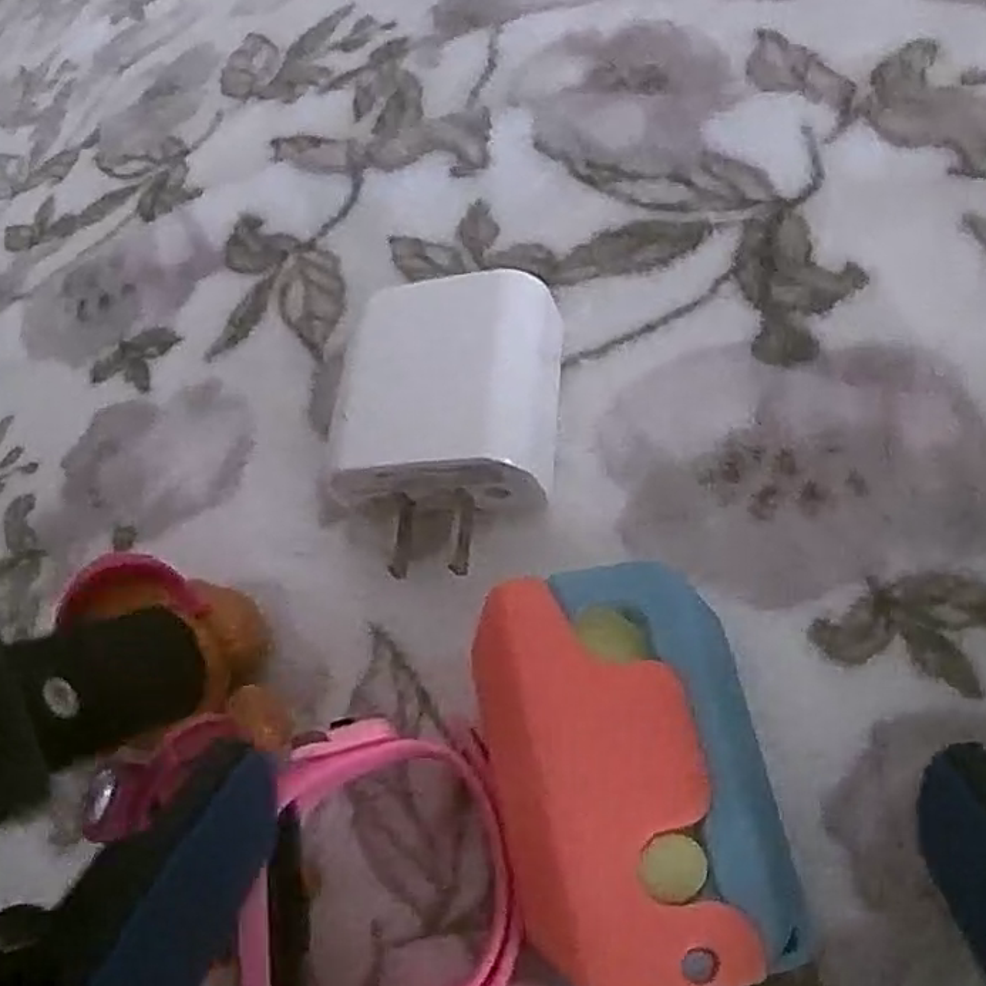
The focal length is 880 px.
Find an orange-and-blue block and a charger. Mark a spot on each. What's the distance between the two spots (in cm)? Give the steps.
Orange-and-blue block: pixel (646, 781), depth ≈ 12.1 cm
Charger: pixel (454, 411), depth ≈ 15.3 cm
Gap in the image plane ≈ 6.5 cm
Depth gap = 15.3 - 12.1 = 3.2 cm
Total distance = sqrt(gap in the image plane^2 + depth gap^2) = sqrt(6.5^2 + 3.2^2) = 7.2 cm
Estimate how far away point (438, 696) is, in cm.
15.8
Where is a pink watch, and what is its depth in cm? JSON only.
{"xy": [369, 902], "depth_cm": 14.3}
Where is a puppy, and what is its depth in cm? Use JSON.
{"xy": [226, 639], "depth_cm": 15.9}
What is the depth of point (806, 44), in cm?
21.1
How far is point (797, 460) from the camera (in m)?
0.16
